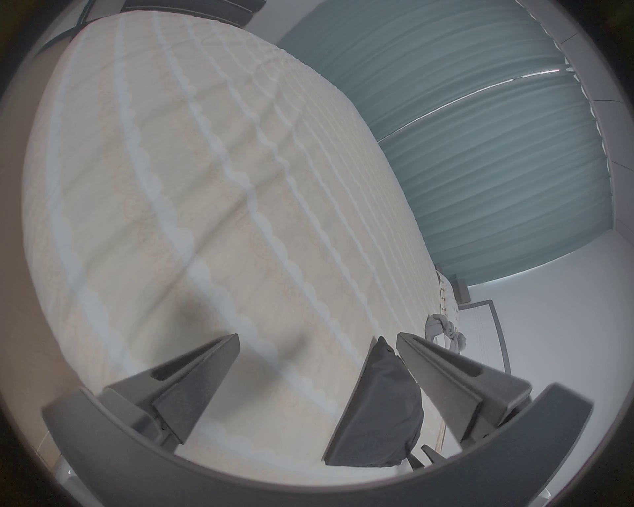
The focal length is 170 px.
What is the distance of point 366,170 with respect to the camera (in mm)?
504

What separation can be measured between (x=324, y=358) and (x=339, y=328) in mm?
43

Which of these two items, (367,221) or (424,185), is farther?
(424,185)

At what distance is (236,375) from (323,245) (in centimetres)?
17.2

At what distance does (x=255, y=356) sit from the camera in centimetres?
11.9

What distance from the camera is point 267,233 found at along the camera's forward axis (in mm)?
163

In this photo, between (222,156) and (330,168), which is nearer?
(222,156)

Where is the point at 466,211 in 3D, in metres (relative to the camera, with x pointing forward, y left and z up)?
(1.187, -1.321, 0.374)

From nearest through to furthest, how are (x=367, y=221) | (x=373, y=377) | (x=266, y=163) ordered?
1. (x=266, y=163)
2. (x=373, y=377)
3. (x=367, y=221)

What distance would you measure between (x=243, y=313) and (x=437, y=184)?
1.68 metres

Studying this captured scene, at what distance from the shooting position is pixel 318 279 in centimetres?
19.9

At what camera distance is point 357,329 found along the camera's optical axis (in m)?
0.23

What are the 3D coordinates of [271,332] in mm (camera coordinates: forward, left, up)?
(136, 39, -67)

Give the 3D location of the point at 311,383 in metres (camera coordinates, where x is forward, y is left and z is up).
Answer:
(0.147, 0.005, -0.130)

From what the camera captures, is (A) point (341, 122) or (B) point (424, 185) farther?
(B) point (424, 185)

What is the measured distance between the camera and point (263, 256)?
15.3 centimetres

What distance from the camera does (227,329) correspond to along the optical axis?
11.0cm

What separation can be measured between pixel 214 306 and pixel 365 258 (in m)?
0.25

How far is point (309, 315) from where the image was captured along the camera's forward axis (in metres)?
0.17

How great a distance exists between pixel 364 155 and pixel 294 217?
51.9cm

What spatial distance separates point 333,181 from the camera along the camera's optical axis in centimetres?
30.1

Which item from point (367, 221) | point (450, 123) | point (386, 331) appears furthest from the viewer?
point (450, 123)

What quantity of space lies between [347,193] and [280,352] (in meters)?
0.30
